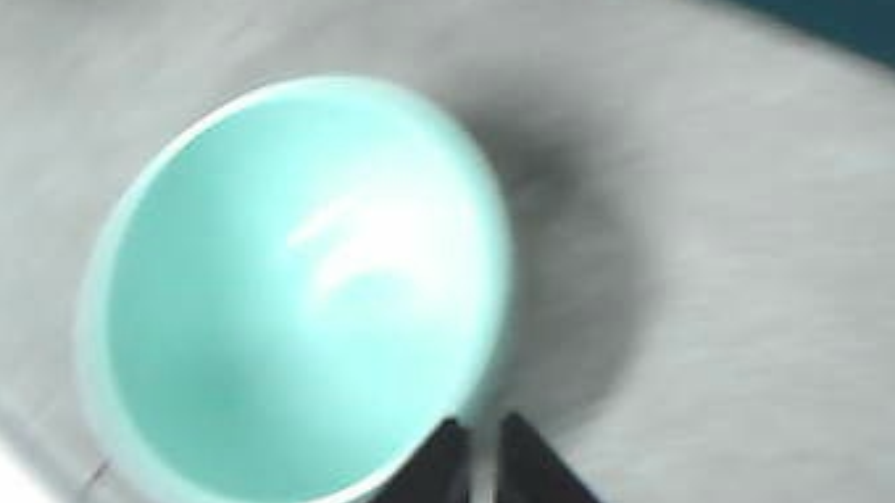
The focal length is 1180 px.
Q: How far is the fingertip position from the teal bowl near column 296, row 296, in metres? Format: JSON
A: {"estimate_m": 0.255}
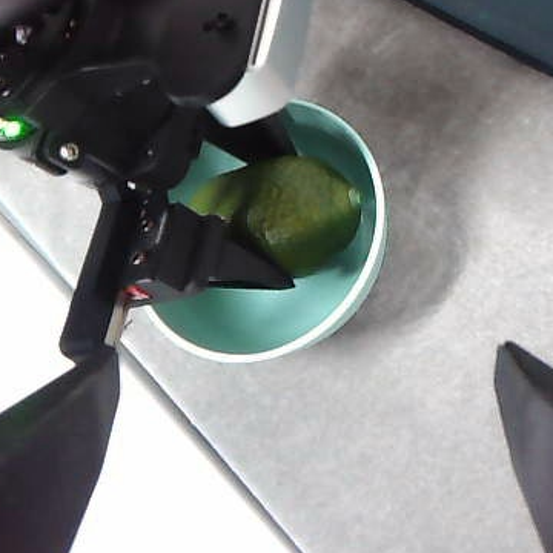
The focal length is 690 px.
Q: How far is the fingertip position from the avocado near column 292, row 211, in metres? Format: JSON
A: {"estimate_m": 0.156}
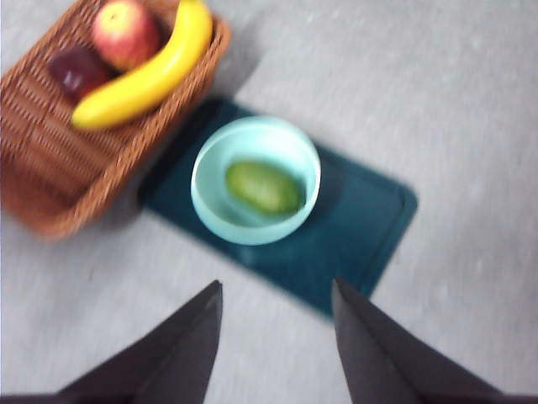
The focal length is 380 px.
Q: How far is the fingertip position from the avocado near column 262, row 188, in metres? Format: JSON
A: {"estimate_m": 0.231}
